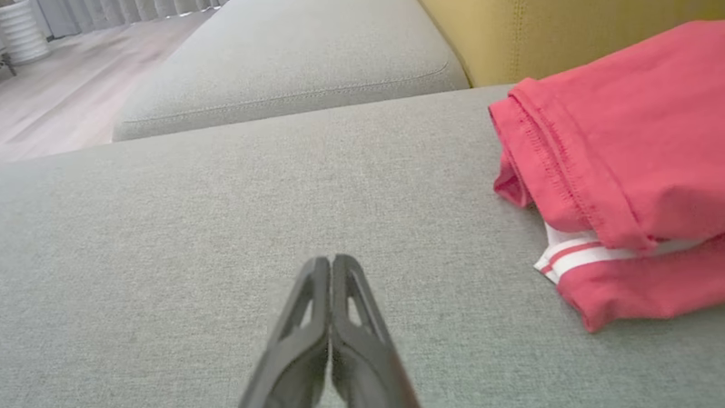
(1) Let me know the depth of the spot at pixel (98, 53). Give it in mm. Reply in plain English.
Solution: The distance from the camera to the spot at pixel (98, 53) is 2802 millimetres.
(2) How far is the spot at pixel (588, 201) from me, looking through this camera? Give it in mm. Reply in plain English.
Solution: From the lens, the spot at pixel (588, 201) is about 209 millimetres away.
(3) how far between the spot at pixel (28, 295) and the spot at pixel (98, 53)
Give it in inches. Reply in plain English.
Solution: A string stretched from the spot at pixel (28, 295) to the spot at pixel (98, 53) would measure 122.9 inches.
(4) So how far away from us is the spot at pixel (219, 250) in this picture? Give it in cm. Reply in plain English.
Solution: The depth of the spot at pixel (219, 250) is 27.1 centimetres.
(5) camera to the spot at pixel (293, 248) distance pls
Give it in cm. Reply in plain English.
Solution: In camera coordinates, the spot at pixel (293, 248) has a depth of 26.3 centimetres.
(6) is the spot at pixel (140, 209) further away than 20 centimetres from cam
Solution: Yes
